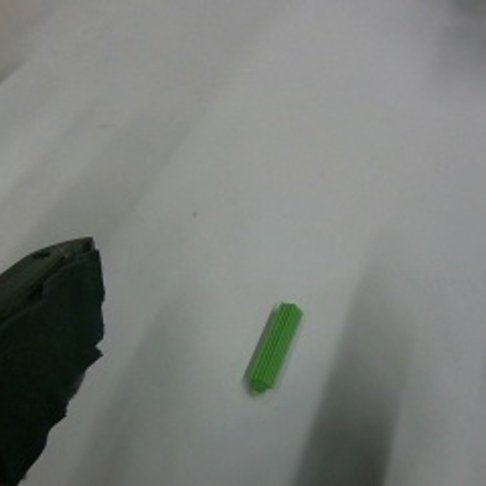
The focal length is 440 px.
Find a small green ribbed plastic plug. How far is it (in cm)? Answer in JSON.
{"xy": [274, 345], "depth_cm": 12.2}
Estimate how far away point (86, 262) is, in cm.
8.3
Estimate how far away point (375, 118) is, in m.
0.184
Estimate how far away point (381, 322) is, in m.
0.136
